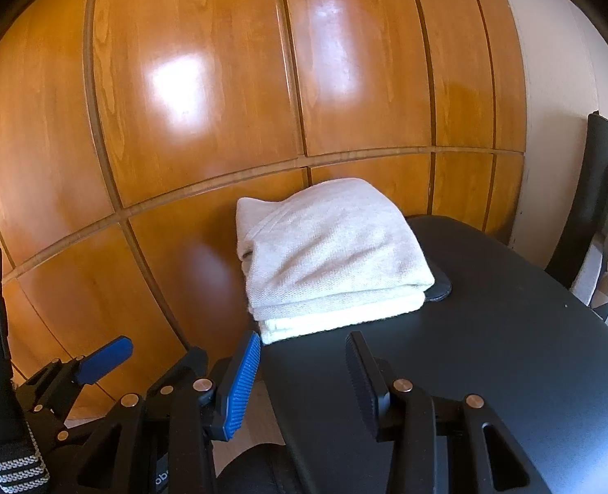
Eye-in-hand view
the spot at pixel [461, 209] camera range ... 0.76 m
the spot at pixel [253, 338] ↔ the spot at pixel [178, 327] distance ... 0.56 m
3D dist the spot at pixel [132, 369] to the spot at pixel [196, 388] ... 0.74 m
distance between the spot at pixel [461, 209] and the spot at pixel [106, 174] ... 1.01 m
depth of the spot at pixel [196, 388] ... 0.07 m
depth of the spot at pixel [493, 327] ... 0.26 m
the spot at pixel [253, 338] distance from lens ... 0.10 m
